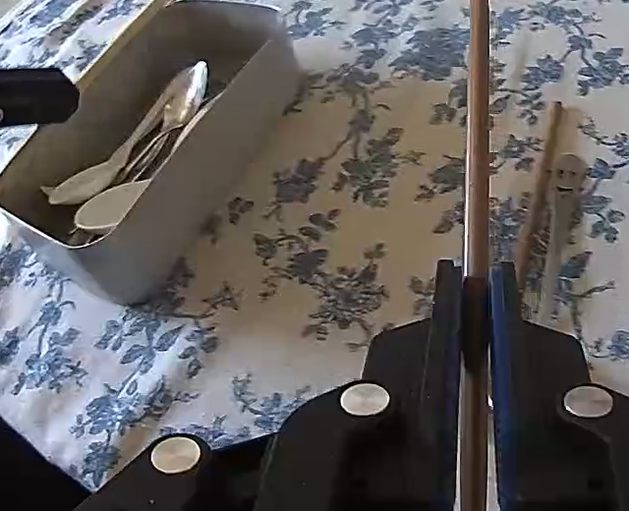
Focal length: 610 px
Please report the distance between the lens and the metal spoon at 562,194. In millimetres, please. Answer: 298 mm.
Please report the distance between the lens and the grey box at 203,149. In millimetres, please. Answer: 334 mm.
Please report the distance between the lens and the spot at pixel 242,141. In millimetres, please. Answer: 364 mm.
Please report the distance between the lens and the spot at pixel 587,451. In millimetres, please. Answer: 73 mm.
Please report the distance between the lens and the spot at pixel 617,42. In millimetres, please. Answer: 355 mm.
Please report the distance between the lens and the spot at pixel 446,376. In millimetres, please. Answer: 91 mm.
